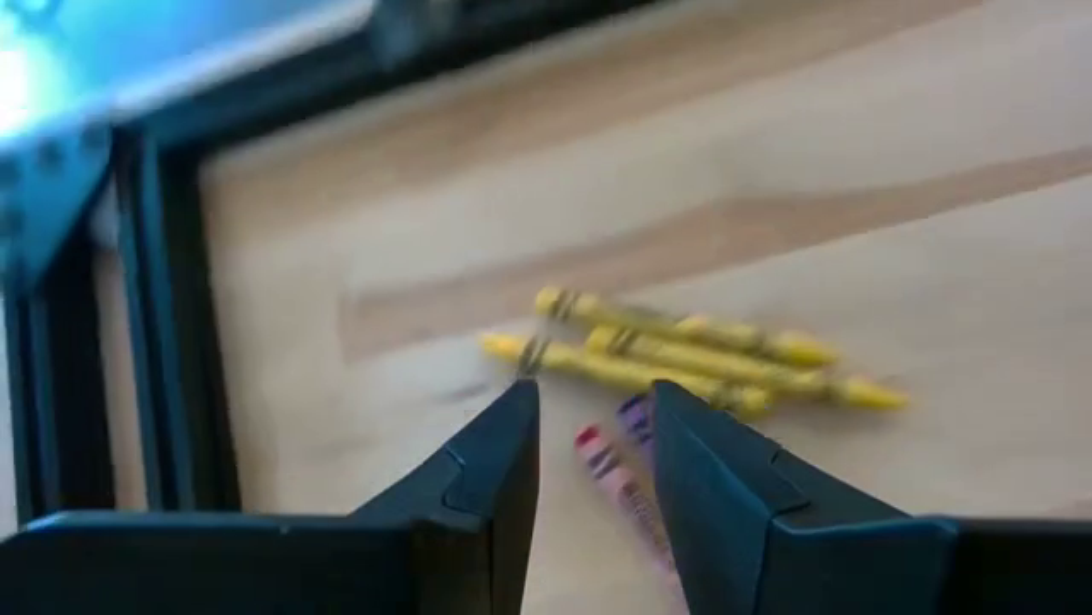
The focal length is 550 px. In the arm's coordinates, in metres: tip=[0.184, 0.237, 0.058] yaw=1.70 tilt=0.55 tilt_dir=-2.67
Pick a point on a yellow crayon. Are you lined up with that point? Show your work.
Yellow crayon: pixel (536, 352)
Going straight down, the gripper lands at: (626, 408)
Offset right in the picture ≈ -0.029 m
Offset up in the picture ≈ 0.019 m
Picture right, in the arm's axes = (cos(yaw), sin(yaw)) = (cos(1.70), sin(1.70)) = (-0.129, 0.992)
Picture up, in the arm's axes = (-sin(yaw), cos(yaw)) = (-0.992, -0.129)
Move = offset right × picture right + offset up × picture up = -0.029 × (-0.129, 0.992) + 0.019 × (-0.992, -0.129) = (-0.015, -0.031) m
Target = tip + move = (0.184, 0.237) + (-0.015, -0.031) = (0.169, 0.206) m
Length of the move = √((-0.015)² + (-0.031)²) = 0.034 m
Lined up (within 0.02 m)? 0.034 ≥ 0.02, so no
